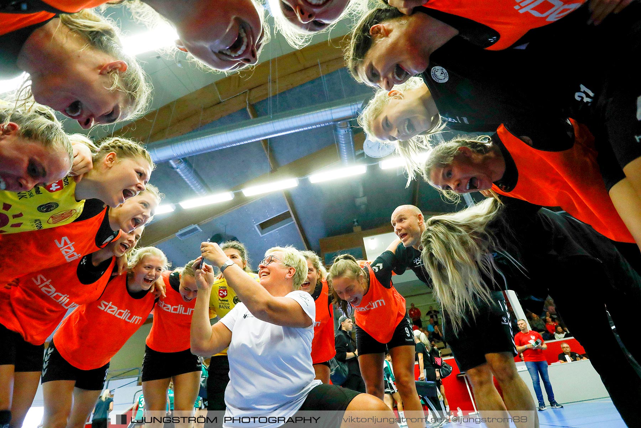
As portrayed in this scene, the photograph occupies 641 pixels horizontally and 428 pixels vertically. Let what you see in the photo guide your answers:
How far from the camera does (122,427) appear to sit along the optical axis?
7.17m

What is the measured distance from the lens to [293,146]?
889cm

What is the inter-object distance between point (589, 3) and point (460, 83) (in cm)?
41

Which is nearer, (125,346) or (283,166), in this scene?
(283,166)

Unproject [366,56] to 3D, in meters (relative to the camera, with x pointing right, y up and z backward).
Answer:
(0.19, 0.64, -1.49)

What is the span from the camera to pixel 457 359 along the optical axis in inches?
103

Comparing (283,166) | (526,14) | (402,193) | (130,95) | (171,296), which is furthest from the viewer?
(402,193)

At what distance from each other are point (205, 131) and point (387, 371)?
17.9 feet

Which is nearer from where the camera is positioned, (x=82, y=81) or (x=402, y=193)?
(x=82, y=81)

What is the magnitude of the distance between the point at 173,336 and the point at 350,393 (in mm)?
2136

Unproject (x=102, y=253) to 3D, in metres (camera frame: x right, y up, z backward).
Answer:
(-1.56, -0.28, -2.61)

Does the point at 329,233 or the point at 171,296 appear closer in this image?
the point at 171,296

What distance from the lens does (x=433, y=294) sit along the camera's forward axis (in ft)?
8.41

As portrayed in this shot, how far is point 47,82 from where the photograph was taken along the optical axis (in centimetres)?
108

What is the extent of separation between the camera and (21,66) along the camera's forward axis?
1025 millimetres

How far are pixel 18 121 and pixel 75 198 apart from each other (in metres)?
0.66

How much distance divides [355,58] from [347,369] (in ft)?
16.5

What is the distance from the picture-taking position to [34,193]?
179cm

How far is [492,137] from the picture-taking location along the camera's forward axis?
1757mm

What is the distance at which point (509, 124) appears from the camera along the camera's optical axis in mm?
1416

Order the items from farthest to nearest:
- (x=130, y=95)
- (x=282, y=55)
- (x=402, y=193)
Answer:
1. (x=402, y=193)
2. (x=282, y=55)
3. (x=130, y=95)

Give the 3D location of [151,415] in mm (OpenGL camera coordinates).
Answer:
(-1397, -1669, -3023)

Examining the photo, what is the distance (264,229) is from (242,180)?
203 cm
